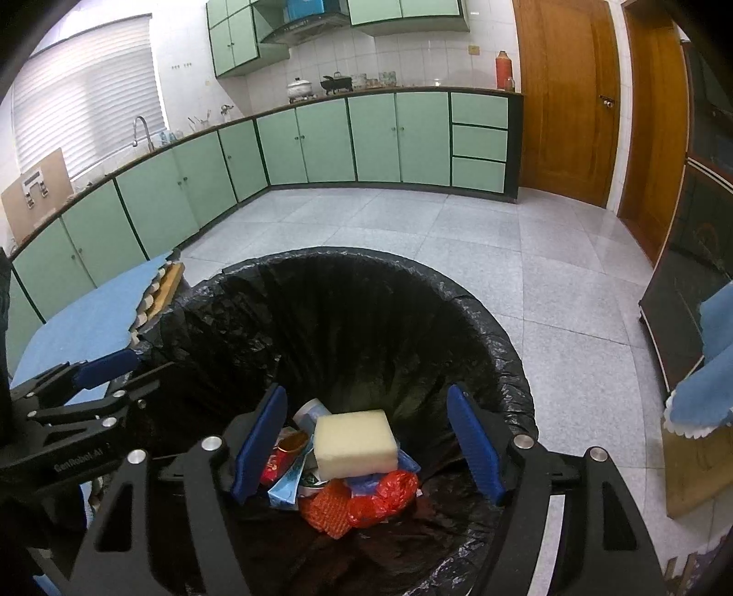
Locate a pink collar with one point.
Not in the image.
Give the pixel coordinates of the pale yellow sponge.
355,443
